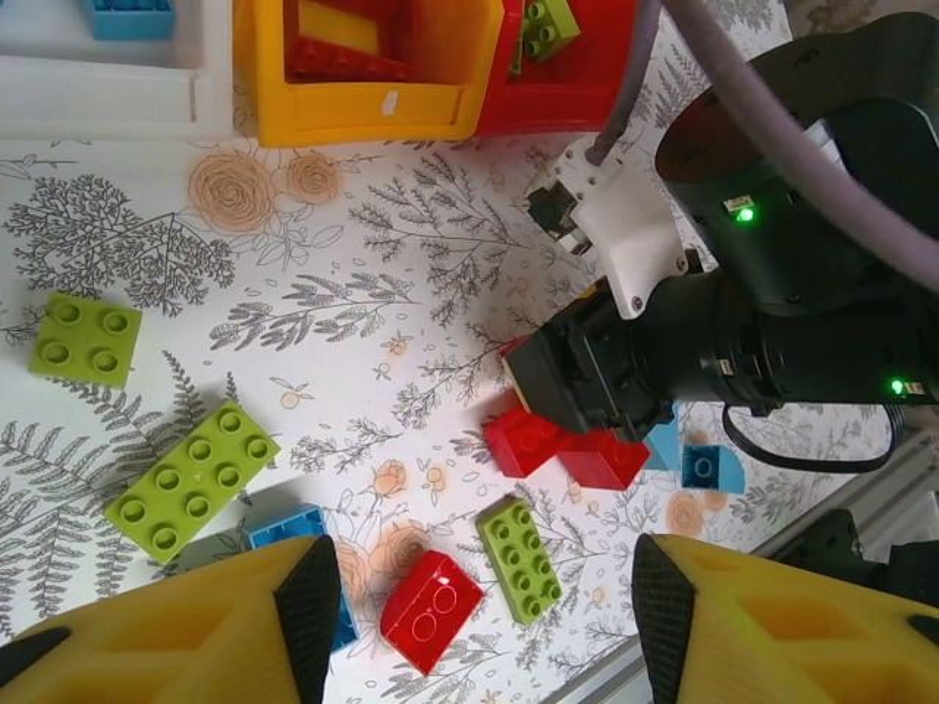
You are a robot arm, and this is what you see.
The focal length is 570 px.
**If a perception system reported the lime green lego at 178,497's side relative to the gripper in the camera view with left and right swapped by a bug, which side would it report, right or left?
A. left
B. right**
B.

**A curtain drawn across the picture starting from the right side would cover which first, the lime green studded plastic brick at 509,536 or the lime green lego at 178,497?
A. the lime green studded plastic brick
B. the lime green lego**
A.

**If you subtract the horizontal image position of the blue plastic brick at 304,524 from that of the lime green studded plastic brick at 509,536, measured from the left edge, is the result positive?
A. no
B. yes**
B.

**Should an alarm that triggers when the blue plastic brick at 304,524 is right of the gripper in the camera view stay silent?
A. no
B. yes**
B.

